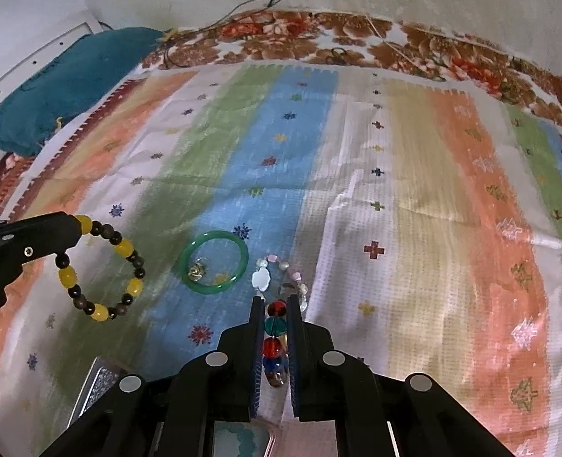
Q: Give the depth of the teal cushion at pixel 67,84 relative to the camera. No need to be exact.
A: 52 cm
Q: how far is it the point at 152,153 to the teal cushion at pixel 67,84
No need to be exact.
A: 49 cm
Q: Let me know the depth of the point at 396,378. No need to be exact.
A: 19 cm
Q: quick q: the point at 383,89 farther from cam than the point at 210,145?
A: Yes
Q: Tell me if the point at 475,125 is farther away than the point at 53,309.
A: Yes
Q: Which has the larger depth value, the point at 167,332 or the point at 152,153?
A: The point at 152,153
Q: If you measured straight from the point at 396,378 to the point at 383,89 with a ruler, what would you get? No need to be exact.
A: 49 cm
